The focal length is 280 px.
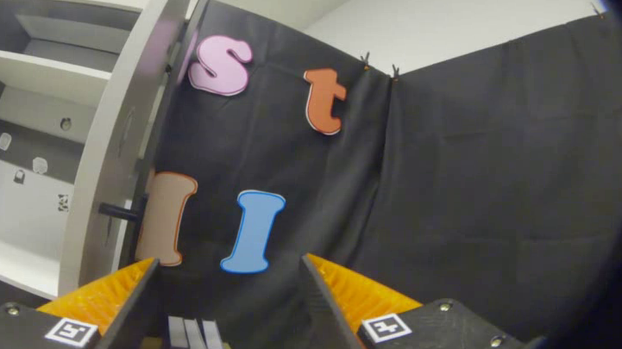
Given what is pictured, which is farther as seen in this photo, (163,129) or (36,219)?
(36,219)

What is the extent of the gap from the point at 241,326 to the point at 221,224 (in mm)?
457

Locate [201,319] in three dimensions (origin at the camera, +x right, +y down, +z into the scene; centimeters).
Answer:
(-31.6, 56.3, 75.9)

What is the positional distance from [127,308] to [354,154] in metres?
0.880

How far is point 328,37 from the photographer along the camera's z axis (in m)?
1.456

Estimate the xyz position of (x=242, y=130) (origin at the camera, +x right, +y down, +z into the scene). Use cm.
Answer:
(-19.5, -14.4, 77.0)

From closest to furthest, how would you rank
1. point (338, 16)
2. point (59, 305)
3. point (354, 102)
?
point (59, 305)
point (354, 102)
point (338, 16)

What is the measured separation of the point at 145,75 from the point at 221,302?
83.9cm

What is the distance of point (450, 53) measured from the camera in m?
0.838

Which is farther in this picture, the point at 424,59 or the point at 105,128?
the point at 424,59

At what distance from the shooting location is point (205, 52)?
0.678m

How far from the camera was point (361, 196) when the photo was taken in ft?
3.091

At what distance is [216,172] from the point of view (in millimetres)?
742

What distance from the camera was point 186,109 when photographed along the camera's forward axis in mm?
686

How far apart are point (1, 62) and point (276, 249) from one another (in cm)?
93.6

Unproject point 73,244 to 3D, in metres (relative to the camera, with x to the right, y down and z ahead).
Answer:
(-0.150, 0.060, 0.128)

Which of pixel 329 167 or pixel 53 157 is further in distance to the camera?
pixel 329 167

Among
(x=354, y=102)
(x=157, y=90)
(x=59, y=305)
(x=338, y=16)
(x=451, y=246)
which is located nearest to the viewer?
(x=59, y=305)

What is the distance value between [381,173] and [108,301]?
932 mm

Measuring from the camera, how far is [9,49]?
0.905 feet

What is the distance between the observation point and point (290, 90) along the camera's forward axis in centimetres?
83.1

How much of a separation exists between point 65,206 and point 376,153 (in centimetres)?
96.9

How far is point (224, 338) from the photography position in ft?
2.639
